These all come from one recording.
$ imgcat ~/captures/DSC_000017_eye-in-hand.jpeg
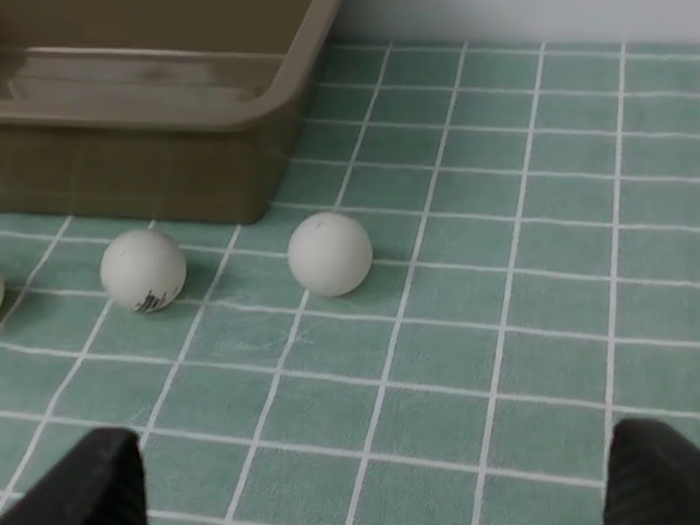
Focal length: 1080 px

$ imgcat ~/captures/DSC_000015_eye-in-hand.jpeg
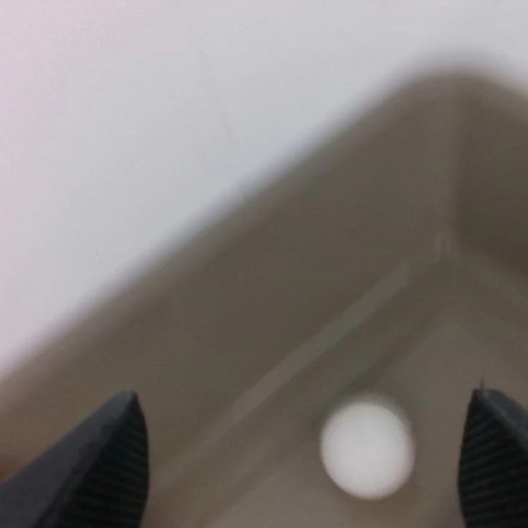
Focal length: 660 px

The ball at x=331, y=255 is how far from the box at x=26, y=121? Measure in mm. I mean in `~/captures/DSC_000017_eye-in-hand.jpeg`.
The direct distance between the box at x=26, y=121 and the ball at x=331, y=255 works out to 157 mm.

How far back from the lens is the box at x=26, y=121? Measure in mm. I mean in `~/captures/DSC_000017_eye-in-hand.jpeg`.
The camera sees the box at x=26, y=121 at a depth of 511 mm.

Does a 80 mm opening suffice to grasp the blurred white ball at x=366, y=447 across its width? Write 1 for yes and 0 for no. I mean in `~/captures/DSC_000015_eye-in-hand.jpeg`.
1

